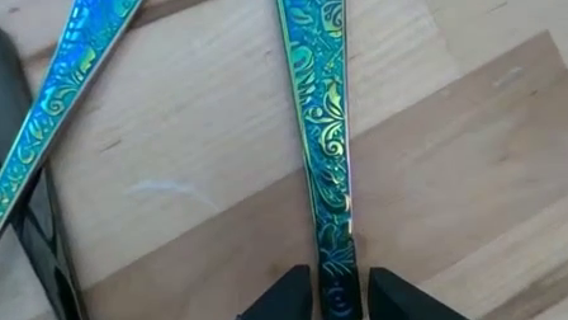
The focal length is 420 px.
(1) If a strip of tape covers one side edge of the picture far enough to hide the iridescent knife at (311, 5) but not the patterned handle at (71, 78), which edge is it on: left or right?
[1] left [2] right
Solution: 2
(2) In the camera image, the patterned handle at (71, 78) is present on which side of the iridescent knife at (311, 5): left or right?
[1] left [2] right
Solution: 1
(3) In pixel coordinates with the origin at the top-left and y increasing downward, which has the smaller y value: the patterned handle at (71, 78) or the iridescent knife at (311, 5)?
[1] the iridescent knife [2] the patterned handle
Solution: 1
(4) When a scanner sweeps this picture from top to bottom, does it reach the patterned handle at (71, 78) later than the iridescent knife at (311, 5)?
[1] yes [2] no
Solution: 1
